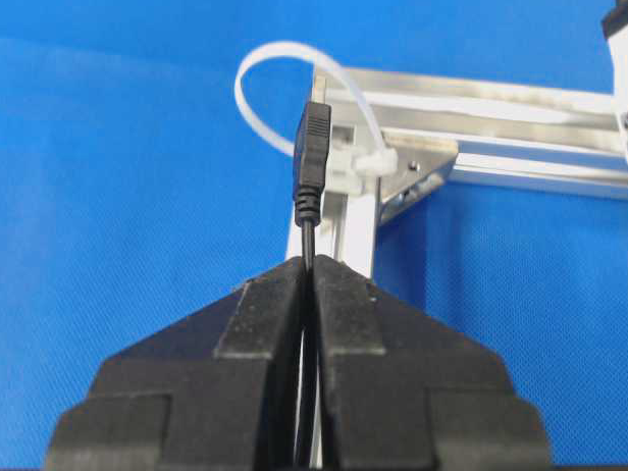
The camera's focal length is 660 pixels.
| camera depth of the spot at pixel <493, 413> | 73 millimetres |
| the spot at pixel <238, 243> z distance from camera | 256 millimetres |
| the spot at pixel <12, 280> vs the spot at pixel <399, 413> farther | the spot at pixel <12, 280> |
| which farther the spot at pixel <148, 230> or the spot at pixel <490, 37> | the spot at pixel <490, 37> |
